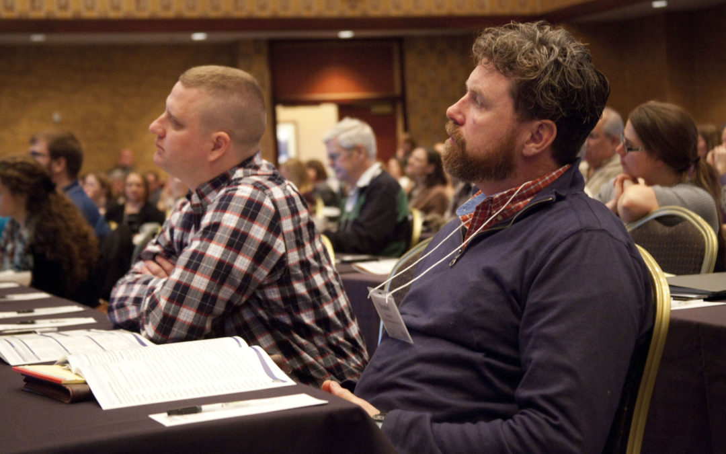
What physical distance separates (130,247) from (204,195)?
2.22 m

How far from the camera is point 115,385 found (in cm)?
126

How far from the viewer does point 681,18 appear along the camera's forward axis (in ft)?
37.8

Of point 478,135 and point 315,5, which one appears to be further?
point 315,5

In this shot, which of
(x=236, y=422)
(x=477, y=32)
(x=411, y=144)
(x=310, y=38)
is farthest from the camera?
(x=310, y=38)

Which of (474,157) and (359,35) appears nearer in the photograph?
(474,157)

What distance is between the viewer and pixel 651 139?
309cm

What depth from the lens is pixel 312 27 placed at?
11562 mm

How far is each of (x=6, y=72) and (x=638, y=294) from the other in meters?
12.7

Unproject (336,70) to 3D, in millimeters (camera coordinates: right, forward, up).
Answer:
(-427, 12734, 2516)

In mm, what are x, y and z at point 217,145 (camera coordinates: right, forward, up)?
(-382, 2080, 213)

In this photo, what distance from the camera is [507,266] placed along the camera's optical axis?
50.3 inches

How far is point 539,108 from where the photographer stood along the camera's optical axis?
1.36 metres

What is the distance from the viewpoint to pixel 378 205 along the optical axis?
4633 mm

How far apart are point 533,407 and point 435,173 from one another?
571 centimetres

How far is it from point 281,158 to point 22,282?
10379 millimetres

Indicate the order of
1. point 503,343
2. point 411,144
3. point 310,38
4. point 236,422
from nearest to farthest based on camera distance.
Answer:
point 236,422, point 503,343, point 411,144, point 310,38

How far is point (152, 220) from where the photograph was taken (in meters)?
6.71

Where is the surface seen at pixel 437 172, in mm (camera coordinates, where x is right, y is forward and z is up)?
(643, 6805, 467)

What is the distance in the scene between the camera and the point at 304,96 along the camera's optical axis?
497 inches

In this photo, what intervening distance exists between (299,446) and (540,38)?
2.58 feet

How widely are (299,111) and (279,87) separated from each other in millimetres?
1671

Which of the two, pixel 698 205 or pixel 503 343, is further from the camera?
pixel 698 205
